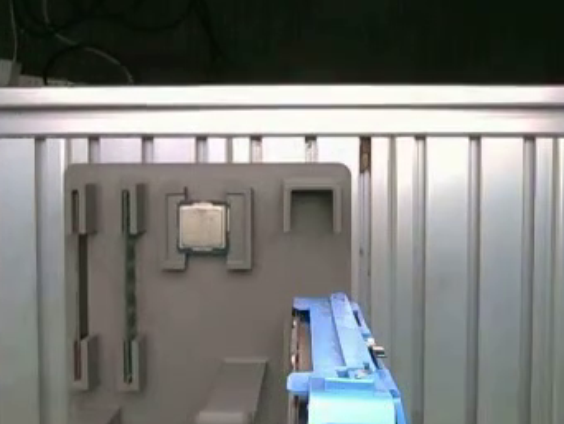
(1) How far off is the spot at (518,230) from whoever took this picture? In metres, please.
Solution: It's roughly 0.473 m from the lens.
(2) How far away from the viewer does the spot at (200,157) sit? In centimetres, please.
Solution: The spot at (200,157) sits about 48.2 cm away.
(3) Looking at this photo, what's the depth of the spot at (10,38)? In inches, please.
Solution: Its depth is about 52.6 in.
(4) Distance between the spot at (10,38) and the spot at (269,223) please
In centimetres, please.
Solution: Roughly 108.5 cm in a straight line.
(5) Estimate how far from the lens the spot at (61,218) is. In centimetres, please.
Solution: About 48.9 cm from the camera.
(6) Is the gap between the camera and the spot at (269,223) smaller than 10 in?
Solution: nope
